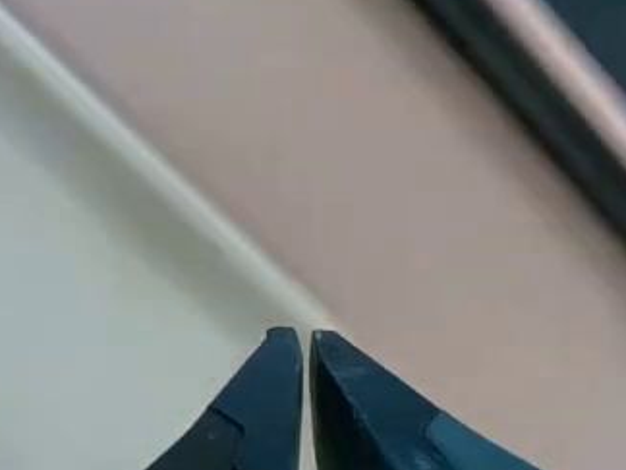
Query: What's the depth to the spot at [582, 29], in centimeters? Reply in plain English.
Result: From the look of it, the spot at [582, 29] is 27.0 cm from the camera.
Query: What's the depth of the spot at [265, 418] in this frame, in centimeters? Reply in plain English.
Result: The spot at [265, 418] appears at a camera distance of 7.1 cm.
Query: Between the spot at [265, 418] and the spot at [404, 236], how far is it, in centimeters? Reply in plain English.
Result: Straight-line distance, the spot at [404, 236] to the spot at [265, 418]: 20.6 cm.
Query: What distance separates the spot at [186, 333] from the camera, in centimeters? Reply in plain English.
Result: The spot at [186, 333] sits 26.1 cm from the camera.
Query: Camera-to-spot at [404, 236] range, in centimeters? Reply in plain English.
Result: The depth of the spot at [404, 236] is 27.1 cm.
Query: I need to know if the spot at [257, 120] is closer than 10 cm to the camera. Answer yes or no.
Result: No
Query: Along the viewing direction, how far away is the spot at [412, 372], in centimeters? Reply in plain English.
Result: From where the picture was taken, the spot at [412, 372] is about 27.3 cm away.
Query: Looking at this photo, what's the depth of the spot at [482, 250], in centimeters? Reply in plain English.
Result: The spot at [482, 250] appears at a camera distance of 27.6 cm.
